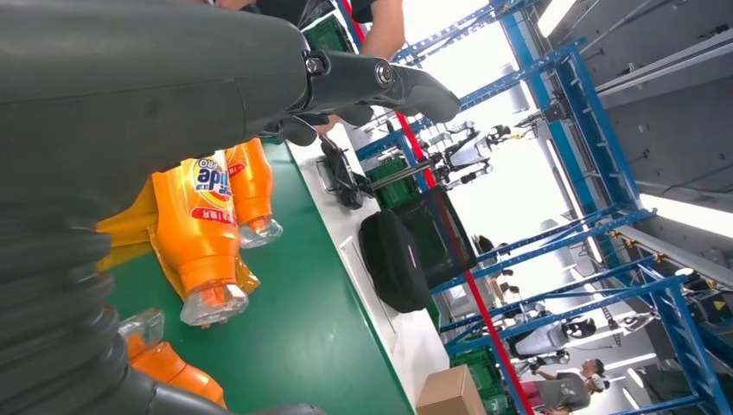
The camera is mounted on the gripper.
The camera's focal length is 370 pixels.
Point [159, 181] has a depth from the camera of 37.2 cm.
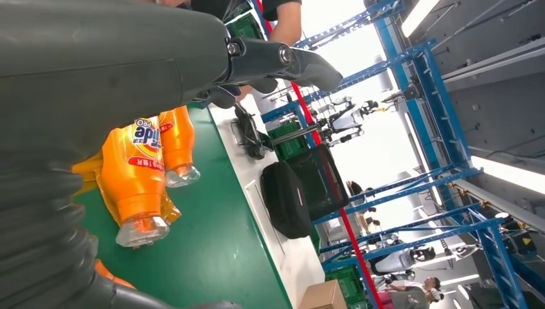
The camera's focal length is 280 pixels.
Point [85, 199] has a depth from the camera of 36.3 cm.
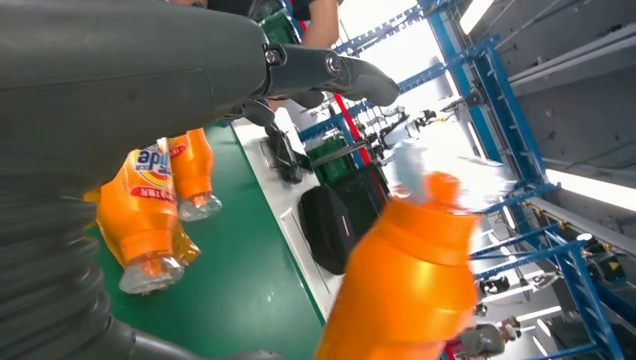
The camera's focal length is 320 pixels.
Point [146, 325] has a depth from the camera of 38.5 cm.
